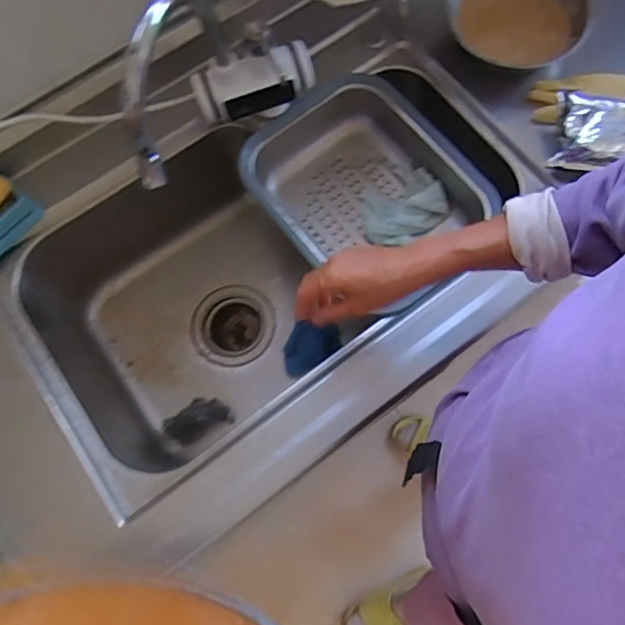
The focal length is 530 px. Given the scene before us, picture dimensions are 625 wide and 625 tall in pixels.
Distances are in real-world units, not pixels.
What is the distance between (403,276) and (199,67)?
1.359 feet

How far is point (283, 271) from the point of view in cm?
90.6

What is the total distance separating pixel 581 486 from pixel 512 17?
78.4 cm

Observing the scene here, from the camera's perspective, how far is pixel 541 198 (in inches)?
18.38

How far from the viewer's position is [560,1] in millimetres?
763

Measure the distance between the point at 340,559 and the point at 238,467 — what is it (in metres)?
0.763

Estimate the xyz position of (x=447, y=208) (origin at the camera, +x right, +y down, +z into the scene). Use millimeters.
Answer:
(205, -158, 801)

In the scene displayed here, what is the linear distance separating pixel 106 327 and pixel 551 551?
2.650ft

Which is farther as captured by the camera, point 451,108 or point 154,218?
point 154,218

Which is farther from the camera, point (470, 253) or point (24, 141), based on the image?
point (24, 141)

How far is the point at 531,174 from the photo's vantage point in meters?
0.752

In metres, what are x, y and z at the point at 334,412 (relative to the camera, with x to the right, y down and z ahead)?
(0.028, 0.125, 0.663)

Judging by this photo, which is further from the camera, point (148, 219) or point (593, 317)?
point (148, 219)

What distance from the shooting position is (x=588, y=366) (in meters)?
0.247

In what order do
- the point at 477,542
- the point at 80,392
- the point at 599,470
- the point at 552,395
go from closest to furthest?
the point at 599,470 → the point at 552,395 → the point at 477,542 → the point at 80,392

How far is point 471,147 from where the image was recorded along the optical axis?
2.518 feet

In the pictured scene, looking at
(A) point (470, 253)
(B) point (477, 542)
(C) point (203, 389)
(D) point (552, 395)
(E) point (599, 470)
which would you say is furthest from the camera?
(C) point (203, 389)

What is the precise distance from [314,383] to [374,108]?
1.406 feet

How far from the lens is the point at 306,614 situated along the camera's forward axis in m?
1.208

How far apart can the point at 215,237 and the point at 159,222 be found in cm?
9.6

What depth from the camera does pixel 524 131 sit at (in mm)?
765

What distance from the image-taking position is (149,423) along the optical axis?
0.839 m

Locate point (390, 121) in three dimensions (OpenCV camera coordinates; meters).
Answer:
(0.118, -0.289, 0.799)
